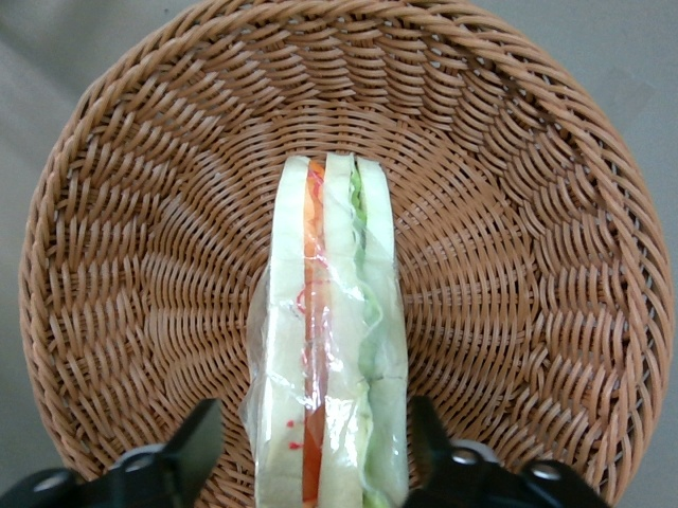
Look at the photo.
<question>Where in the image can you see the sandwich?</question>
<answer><328, 349></answer>
